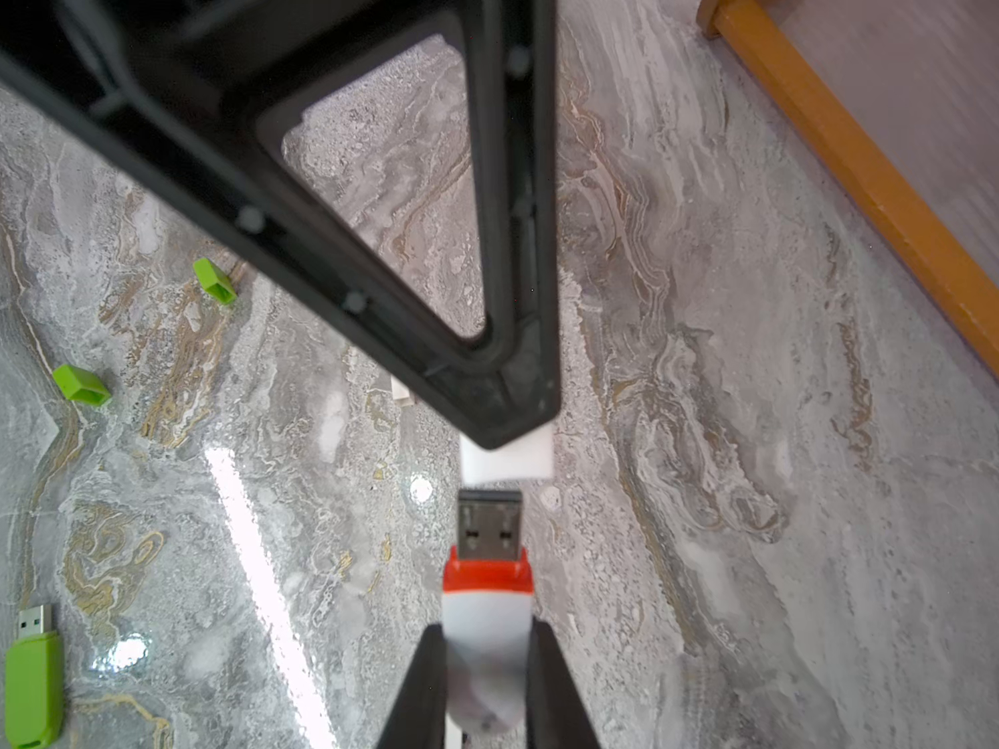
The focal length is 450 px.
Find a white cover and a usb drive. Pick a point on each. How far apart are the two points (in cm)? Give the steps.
White cover: at (508, 460), depth ≈ 7.7 cm
Usb drive: at (488, 667), depth ≈ 8.0 cm
Offset in the image plane ≈ 3.5 cm
Depth offset = 8.0 - 7.7 = 0.3 cm
Total distance = √(offset in the image plane² + depth offset²) = √(3.5² + 0.3²) = 3.5 cm
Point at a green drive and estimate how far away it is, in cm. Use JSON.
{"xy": [34, 685], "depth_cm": 19.8}
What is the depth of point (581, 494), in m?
0.219
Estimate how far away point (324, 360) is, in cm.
23.4
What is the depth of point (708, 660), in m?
0.203
